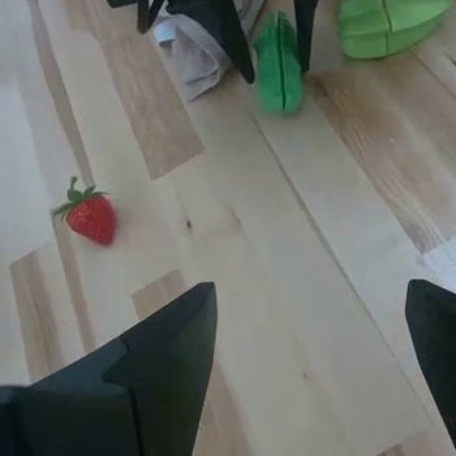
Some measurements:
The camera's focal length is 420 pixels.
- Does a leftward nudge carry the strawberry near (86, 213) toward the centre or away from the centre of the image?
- Away from the centre
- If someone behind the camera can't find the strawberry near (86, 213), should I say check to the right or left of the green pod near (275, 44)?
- Left
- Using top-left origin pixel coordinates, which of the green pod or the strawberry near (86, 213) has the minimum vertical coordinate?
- The green pod
